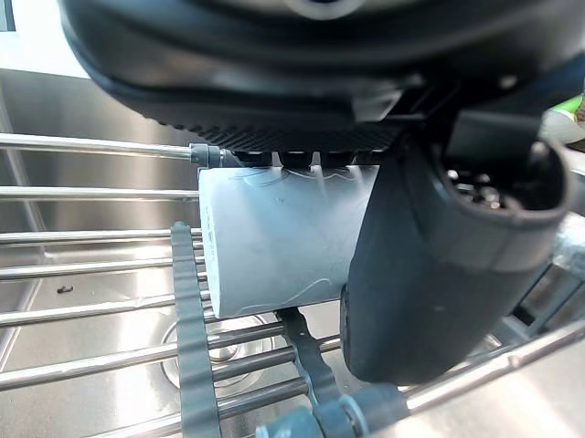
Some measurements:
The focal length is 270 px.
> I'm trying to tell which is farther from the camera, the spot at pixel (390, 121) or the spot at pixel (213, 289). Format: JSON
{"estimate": "spot at pixel (213, 289)"}
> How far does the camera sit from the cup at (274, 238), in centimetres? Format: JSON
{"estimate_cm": 9.1}
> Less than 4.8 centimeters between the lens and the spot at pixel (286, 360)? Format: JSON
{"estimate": false}
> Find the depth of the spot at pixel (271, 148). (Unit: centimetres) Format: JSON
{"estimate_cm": 7.1}
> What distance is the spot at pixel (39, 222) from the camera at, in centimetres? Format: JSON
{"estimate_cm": 30.1}
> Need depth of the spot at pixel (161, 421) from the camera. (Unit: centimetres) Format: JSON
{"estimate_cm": 9.2}
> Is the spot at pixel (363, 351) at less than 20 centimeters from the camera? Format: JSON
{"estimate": true}
